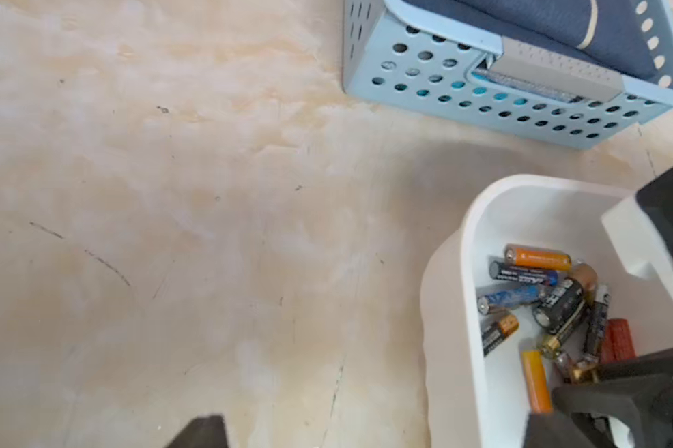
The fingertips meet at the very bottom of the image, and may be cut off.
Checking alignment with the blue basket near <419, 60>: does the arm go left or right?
Right
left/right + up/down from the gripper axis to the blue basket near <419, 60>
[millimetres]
Right: 24 mm, up: 29 mm
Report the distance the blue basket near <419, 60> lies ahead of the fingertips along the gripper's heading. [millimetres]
About 186 mm
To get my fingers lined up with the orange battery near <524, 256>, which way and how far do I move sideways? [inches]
Right: 3.5 in
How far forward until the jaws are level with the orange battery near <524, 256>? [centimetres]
About 16.1 cm
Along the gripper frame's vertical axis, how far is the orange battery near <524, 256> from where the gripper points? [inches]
Down: 2.9 in
